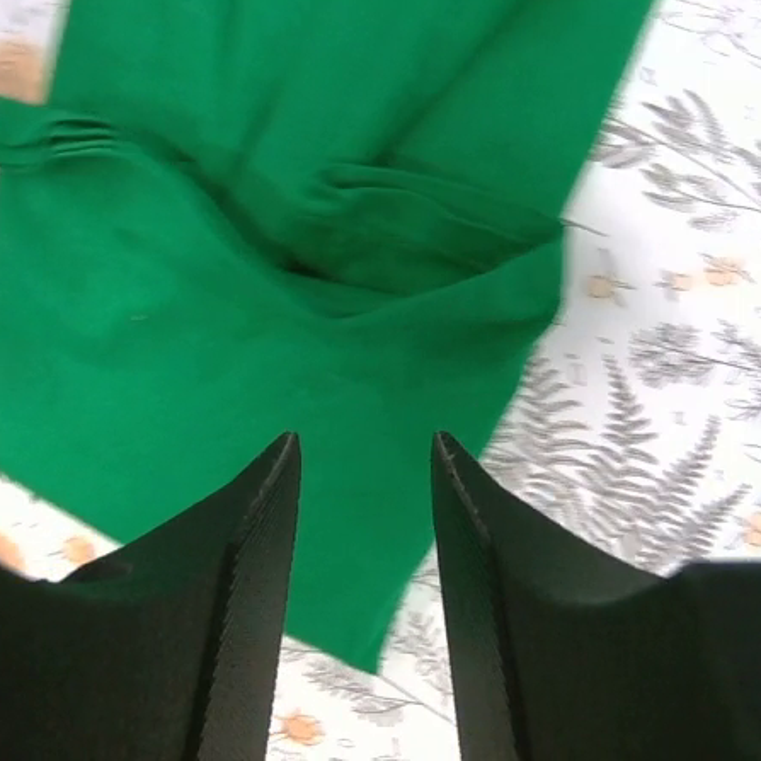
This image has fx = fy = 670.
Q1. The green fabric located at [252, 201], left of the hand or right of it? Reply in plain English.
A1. For alignment with the green fabric located at [252, 201], the direction of travel is left.

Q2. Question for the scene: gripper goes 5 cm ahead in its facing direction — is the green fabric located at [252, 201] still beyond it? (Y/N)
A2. Y

